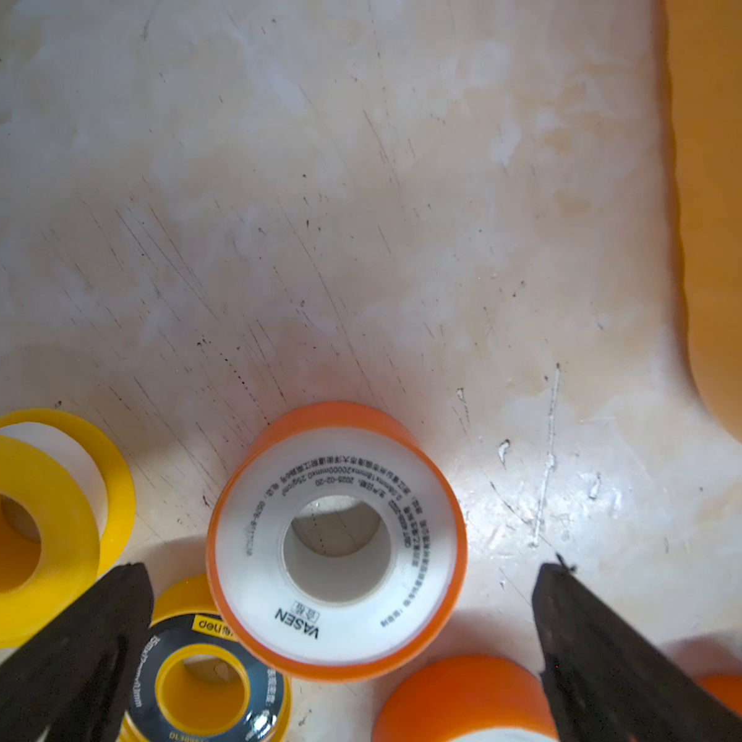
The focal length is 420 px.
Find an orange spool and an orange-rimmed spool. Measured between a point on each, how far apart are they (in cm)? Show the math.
Orange spool: pixel (473, 697), depth ≈ 12.8 cm
Orange-rimmed spool: pixel (333, 619), depth ≈ 11.6 cm
Gap in the image plane ≈ 5.3 cm
Depth gap = 12.8 − 11.6 = 1.2 cm
Straight-line distance = √(gap in the image plane² + depth gap²) = √(5.3² + 1.2²) = 5.4 cm
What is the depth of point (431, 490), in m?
0.111
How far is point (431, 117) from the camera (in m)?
0.121
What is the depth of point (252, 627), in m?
0.115
